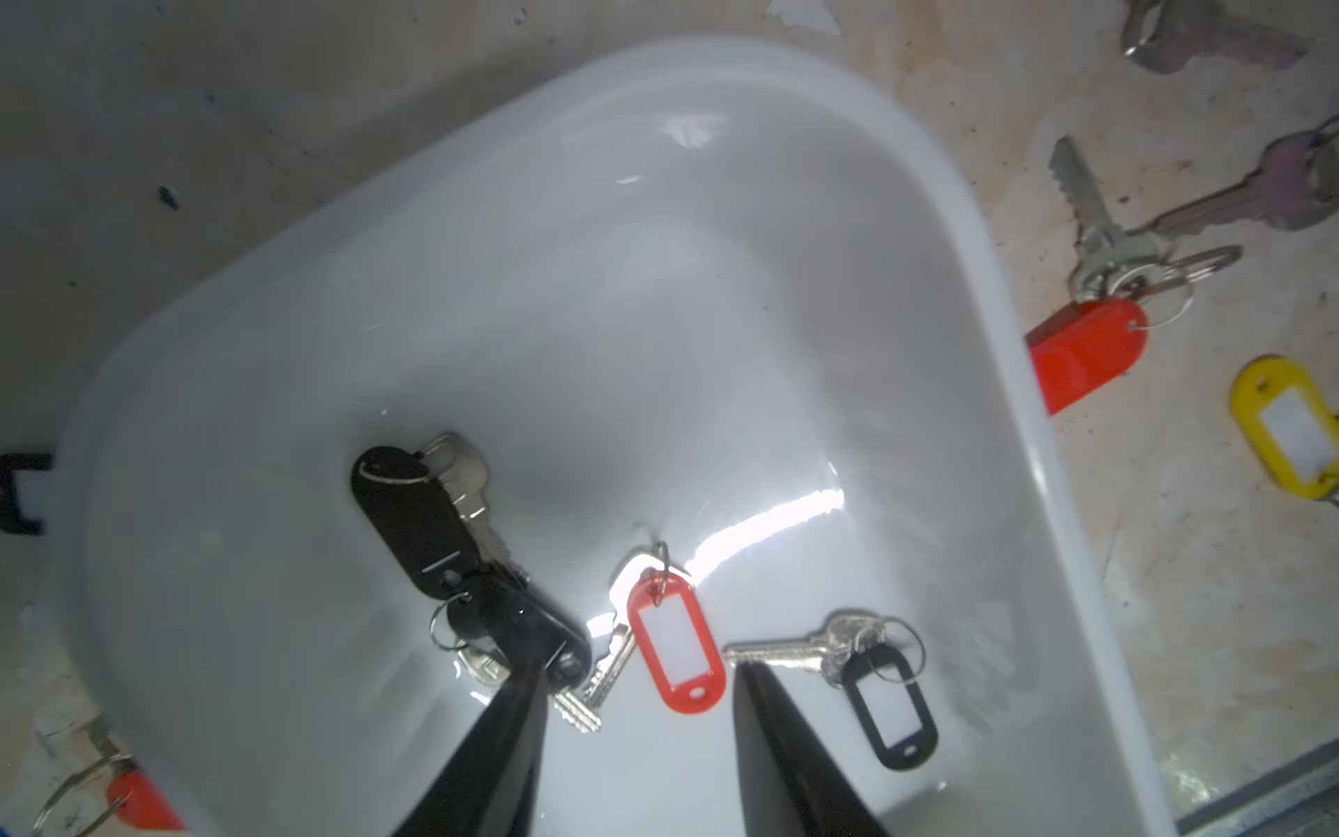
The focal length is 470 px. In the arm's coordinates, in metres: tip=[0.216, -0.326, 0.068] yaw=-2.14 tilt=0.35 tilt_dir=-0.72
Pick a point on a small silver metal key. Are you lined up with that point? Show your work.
Small silver metal key: pixel (1174, 30)
Spot straight below the gripper: (646, 569)
Gap right in the picture ≈ 0.152 m
Gap up in the picture ≈ 0.147 m
Picture right, in the arm's axes = (cos(yaw), sin(yaw)) = (cos(-2.14), sin(-2.14)) = (-0.539, -0.842)
Picture up, in the arm's axes = (-sin(yaw), cos(yaw)) = (0.842, -0.539)
Move = gap right · picture right + gap up · picture up = 0.152 · (-0.539, -0.842) + 0.147 · (0.842, -0.539) = (0.042, -0.207) m
Goal = tip + move = (0.216, -0.326) + (0.042, -0.207) = (0.258, -0.533) m
Length of the move = √(0.042² + (-0.207)²) = 0.211 m
Lined up (within 0.02 m)? 0.211 ≥ 0.02, so no
